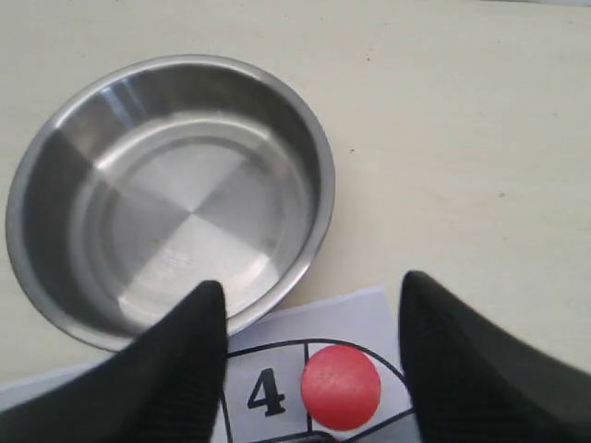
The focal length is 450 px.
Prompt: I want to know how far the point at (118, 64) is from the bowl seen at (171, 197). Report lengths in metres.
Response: 0.13 m

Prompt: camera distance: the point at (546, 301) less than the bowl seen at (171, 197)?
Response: Yes

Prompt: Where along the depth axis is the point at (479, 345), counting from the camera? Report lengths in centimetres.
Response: 8 cm

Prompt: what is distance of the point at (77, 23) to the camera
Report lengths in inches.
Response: 15 in

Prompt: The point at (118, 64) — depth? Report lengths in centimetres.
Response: 35 cm

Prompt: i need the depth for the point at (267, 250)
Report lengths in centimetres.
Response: 28 cm

